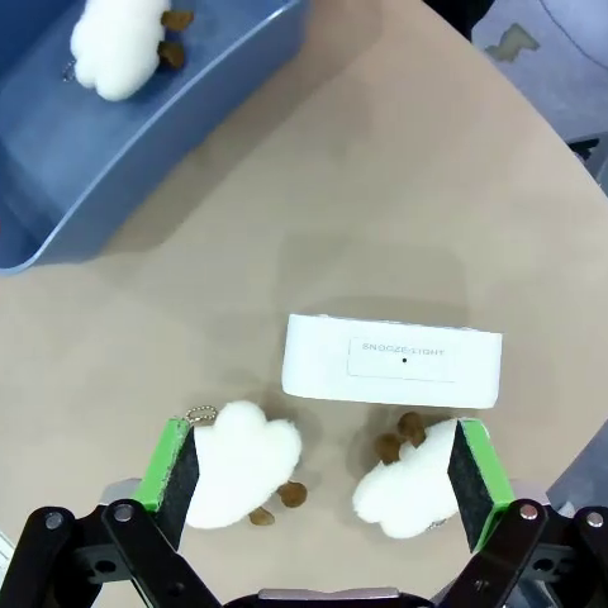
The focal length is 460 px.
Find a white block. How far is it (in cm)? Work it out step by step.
Location: (340, 360)
Edges: (388, 403), (395, 322)
Span in the image = sqrt((395 - 388)**2 + (403 - 322)**2) = 81 px
Actual span ~ 4.7 cm
Depth = focal length * actual span / span in the image = 460 * 4.7 / 81 = 26.7 cm
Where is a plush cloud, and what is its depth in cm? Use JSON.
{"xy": [250, 452], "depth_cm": 29.3}
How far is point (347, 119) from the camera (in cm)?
31.5
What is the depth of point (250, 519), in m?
0.334
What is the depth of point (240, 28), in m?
0.299
